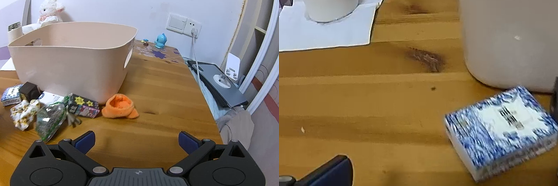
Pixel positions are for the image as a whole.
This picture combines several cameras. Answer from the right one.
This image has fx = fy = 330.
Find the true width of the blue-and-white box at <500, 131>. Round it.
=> Roughly 7 centimeters
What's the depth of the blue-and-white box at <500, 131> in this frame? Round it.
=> Roughly 21 centimeters
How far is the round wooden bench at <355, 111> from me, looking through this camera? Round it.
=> Roughly 25 centimeters
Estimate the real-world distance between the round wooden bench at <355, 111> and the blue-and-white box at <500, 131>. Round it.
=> Roughly 12 centimeters
